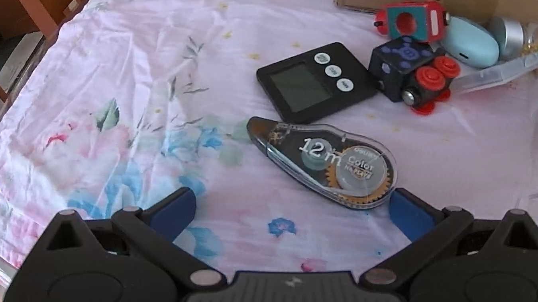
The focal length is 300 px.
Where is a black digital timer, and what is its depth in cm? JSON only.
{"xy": [317, 81], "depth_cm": 18.9}
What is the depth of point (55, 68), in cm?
21.0
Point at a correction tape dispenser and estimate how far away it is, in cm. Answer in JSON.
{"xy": [328, 166], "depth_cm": 14.6}
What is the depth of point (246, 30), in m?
0.226
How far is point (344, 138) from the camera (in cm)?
15.4
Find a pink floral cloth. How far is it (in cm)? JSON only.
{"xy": [176, 51], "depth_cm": 21.1}
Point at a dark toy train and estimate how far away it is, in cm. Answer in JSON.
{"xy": [408, 72], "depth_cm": 16.9}
